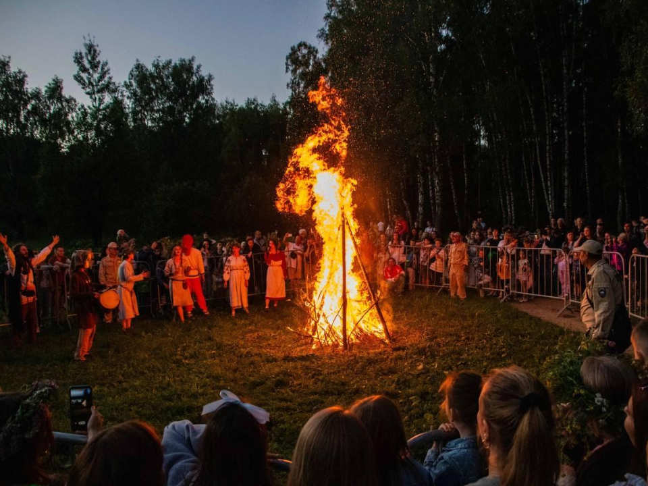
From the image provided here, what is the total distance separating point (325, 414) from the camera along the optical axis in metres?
2.31

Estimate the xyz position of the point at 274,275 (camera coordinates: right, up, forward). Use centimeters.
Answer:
(-125, -81, 1388)

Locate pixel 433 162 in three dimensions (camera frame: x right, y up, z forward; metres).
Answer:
(5.02, 3.69, 25.23)

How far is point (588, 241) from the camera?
598 centimetres

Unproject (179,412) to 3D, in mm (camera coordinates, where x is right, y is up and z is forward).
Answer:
(-1860, -2183, 7117)

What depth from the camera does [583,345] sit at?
425cm

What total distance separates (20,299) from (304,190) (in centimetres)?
622

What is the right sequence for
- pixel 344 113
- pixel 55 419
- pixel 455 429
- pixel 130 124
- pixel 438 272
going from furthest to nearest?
pixel 130 124 > pixel 344 113 > pixel 438 272 > pixel 55 419 > pixel 455 429

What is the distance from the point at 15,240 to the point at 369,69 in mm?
30492

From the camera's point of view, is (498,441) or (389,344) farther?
(389,344)

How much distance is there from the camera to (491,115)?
1057 inches

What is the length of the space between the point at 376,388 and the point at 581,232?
8.63 m

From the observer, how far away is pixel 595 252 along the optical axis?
234 inches

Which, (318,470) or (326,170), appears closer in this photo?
(318,470)

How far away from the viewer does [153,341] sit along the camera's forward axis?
35.4 feet

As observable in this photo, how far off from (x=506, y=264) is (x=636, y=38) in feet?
30.1

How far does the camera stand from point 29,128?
147 feet

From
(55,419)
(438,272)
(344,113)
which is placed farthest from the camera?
(344,113)

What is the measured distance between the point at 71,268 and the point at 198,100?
39.1m

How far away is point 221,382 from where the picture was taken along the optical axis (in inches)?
323

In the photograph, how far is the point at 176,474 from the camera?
2.70 meters

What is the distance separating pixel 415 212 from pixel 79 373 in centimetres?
2802
